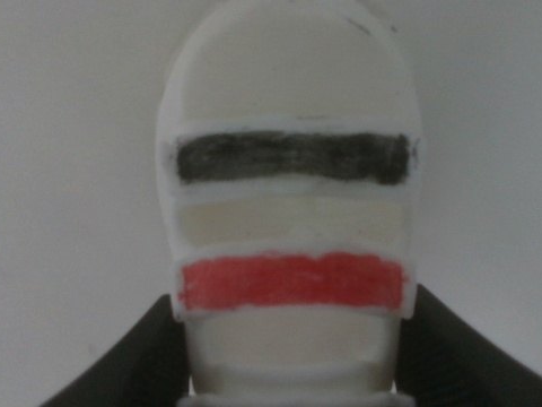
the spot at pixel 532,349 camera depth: 0.147 meters
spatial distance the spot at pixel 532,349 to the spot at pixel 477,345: 0.070 meters
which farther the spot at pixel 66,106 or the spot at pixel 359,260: The spot at pixel 66,106
